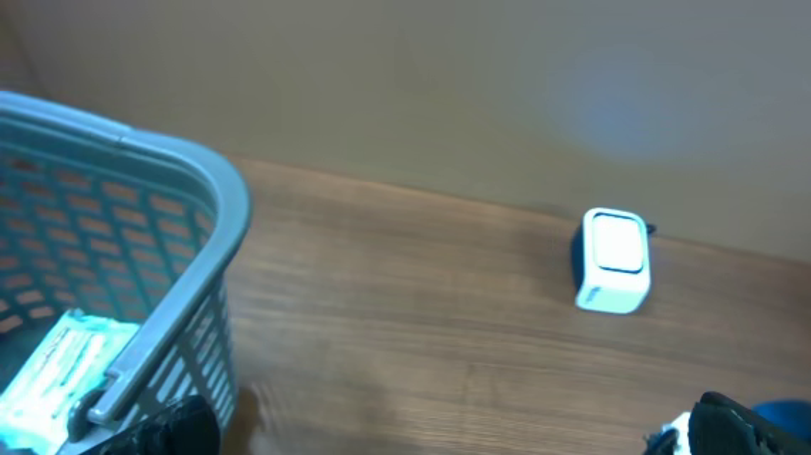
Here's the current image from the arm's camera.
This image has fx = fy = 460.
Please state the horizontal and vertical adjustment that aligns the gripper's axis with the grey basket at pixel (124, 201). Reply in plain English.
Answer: The gripper should go 9.5 inches left and 1.5 inches down.
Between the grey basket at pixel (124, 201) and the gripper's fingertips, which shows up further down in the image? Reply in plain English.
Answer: In the image, the gripper's fingertips appear further down.
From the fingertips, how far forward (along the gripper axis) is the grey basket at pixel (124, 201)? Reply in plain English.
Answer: That'd be 9.6 inches.
